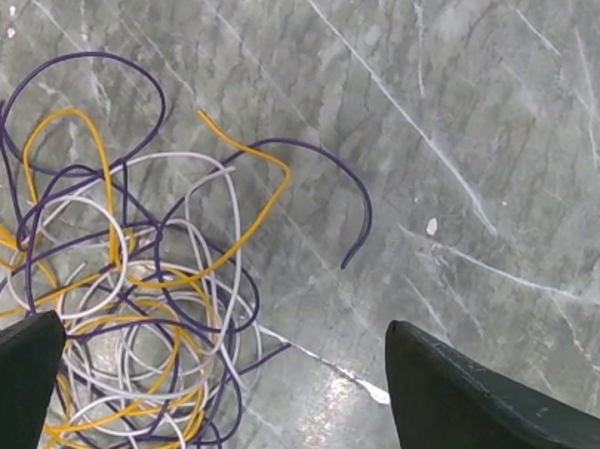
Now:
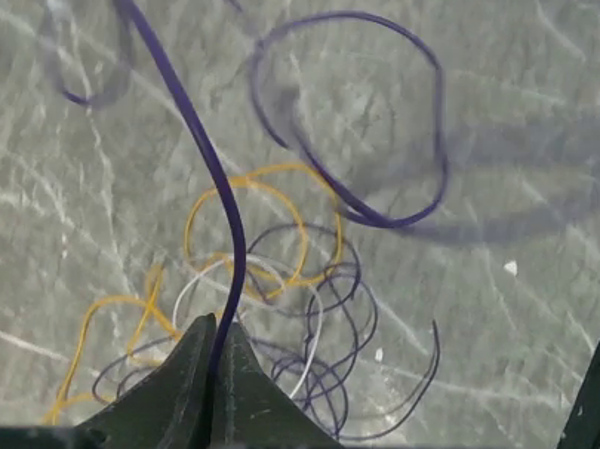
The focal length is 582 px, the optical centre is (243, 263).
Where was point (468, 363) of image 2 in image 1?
[547, 253]
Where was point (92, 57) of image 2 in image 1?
out of view
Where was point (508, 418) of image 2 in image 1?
[589, 331]
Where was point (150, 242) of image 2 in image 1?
[136, 31]
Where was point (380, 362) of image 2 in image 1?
[431, 237]
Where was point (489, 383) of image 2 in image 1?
[571, 281]
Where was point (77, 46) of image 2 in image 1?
out of view
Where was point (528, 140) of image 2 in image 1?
out of view
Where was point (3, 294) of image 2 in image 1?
out of view
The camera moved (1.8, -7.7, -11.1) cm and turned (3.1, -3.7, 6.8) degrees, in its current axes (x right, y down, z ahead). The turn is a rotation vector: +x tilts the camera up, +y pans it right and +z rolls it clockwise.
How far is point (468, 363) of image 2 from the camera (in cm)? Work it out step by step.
Match in image 1: (547, 253)
Lens distortion: small
With the camera's turn undone = (547, 253) rotated by (-3.1, 3.7, -6.8) degrees = (595, 245)
Disparity in x = 595 - 468 = 127 px
Pixels from centre = 595 - 243 = 352 px
Depth = (focal length * move right - pixels from centre * move ahead) / disparity = (582 * 1.8 - 352 * (-11.1)) / 127 = (1047.6 - (-3907.2)) / 127 = 4954.8 / 127 = 39.0 cm
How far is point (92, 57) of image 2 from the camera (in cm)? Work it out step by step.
Match in image 1: out of view, so can't triangulate
Estimated depth: about 40.4 cm
